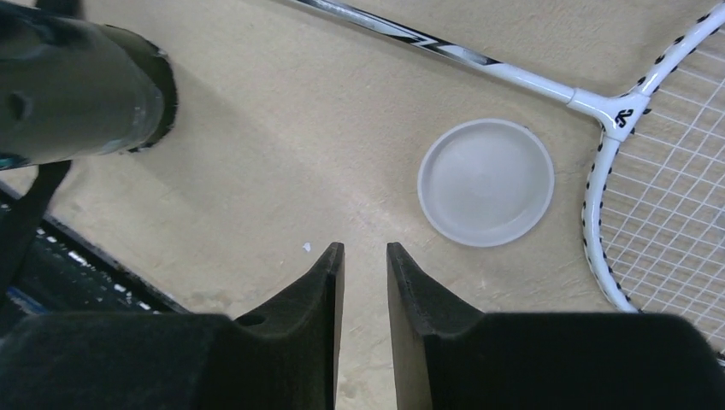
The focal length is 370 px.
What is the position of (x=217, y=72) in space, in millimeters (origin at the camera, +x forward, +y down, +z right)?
(205, -77, -84)

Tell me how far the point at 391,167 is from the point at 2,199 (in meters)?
0.270

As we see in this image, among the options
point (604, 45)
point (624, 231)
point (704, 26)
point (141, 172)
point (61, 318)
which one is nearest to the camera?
point (61, 318)

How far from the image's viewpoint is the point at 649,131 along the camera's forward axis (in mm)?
177

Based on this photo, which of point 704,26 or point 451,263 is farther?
point 451,263

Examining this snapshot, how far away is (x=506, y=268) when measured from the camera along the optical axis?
8.27 inches

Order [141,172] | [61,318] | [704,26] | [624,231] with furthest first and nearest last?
[141,172]
[624,231]
[704,26]
[61,318]

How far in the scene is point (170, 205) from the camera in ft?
0.771

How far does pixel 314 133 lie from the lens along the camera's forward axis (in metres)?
0.206

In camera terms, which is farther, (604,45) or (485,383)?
(604,45)

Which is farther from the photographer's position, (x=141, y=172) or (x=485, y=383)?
(x=141, y=172)

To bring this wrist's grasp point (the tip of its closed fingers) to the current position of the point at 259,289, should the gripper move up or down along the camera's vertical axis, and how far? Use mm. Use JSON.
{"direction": "down", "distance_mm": 36}

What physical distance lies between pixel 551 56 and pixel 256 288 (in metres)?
0.214

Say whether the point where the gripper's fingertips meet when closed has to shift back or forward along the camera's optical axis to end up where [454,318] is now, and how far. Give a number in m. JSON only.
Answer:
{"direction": "back", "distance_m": 0.076}

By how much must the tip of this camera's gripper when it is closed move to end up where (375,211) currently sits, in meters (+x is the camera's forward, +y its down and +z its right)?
(0.064, -0.015, 0.005)

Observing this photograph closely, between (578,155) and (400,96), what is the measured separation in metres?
0.094

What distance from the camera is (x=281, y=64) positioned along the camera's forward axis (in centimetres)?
19.7

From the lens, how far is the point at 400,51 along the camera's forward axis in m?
0.186

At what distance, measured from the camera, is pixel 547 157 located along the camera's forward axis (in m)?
0.185

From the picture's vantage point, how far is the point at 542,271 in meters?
0.207

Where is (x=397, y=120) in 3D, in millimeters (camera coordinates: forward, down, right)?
(196, -48, 15)

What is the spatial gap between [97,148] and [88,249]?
0.389 ft

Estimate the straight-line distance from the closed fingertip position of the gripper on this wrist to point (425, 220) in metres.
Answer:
0.070

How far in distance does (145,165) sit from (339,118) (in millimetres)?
128

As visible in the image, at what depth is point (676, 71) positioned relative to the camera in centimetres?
16.7

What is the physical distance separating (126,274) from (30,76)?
0.164 m

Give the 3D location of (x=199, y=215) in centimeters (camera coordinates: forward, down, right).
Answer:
(23.4, 0.3, -10.7)
